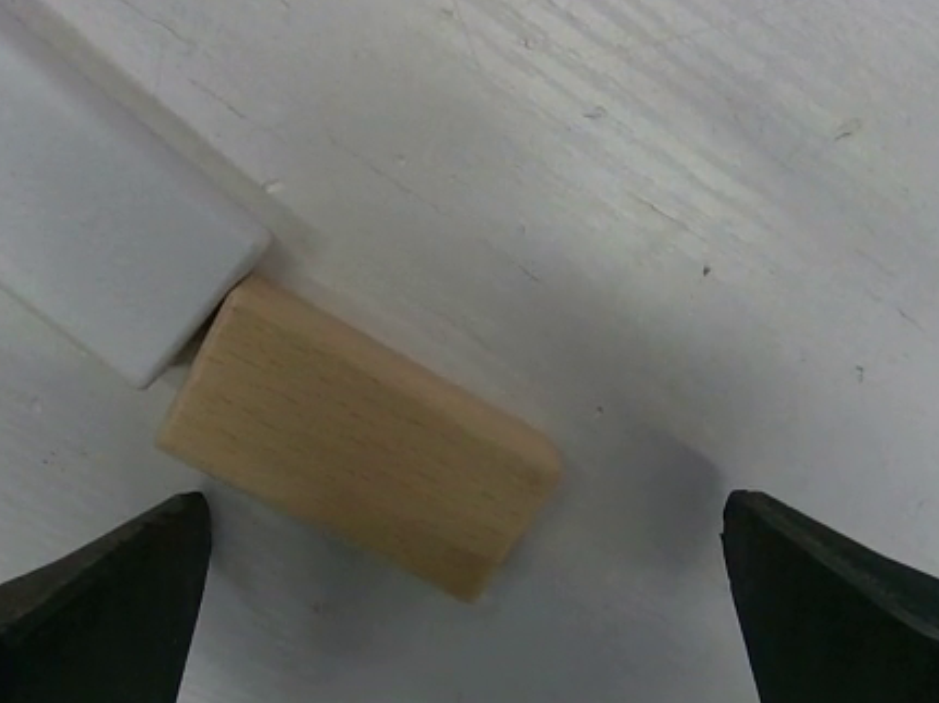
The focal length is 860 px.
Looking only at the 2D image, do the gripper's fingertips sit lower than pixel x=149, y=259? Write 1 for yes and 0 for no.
1
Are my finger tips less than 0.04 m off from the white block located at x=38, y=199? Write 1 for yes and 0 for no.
0
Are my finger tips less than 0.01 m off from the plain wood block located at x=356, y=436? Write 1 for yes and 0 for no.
0
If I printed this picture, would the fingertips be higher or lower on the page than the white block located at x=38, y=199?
lower
